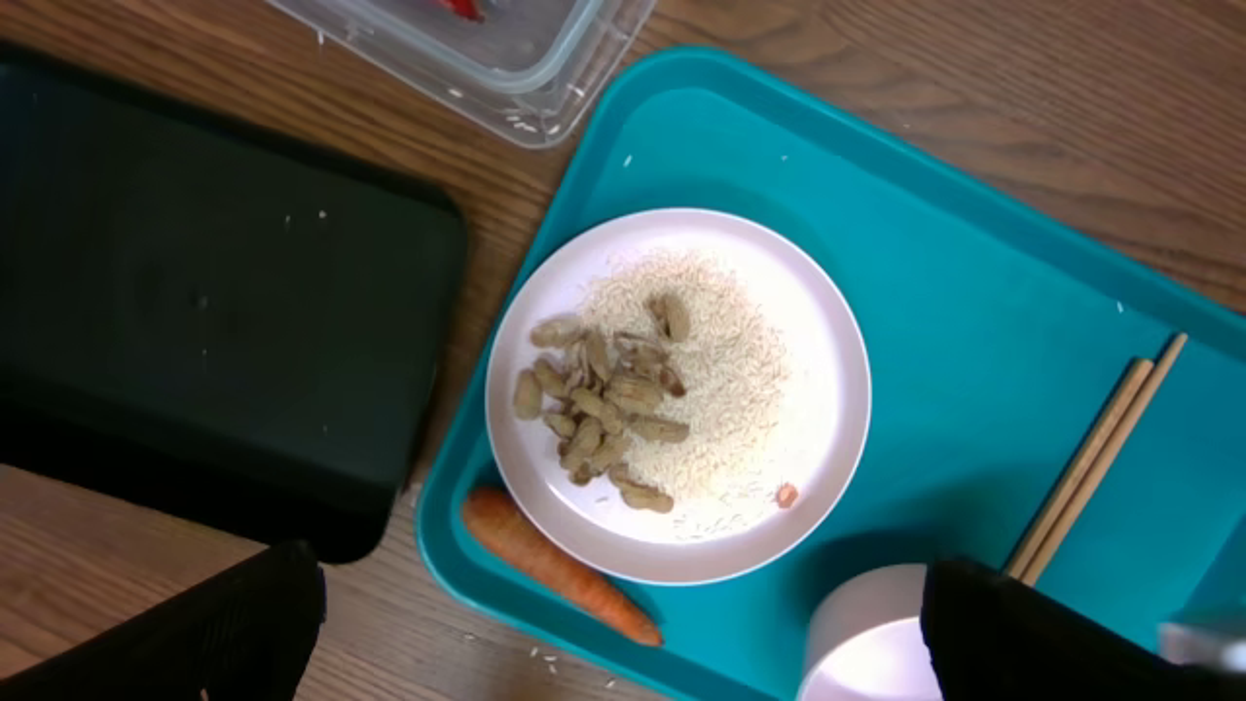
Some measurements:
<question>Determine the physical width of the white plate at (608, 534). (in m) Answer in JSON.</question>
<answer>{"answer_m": 0.186}</answer>
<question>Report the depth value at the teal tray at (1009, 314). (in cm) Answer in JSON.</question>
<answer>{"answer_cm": 31.8}</answer>
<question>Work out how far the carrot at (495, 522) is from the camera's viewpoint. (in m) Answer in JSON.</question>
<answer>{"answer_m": 0.312}</answer>
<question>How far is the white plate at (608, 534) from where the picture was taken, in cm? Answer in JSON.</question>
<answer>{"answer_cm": 33.0}</answer>
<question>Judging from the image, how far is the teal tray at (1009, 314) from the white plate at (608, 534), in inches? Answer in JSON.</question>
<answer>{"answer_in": 9.2}</answer>
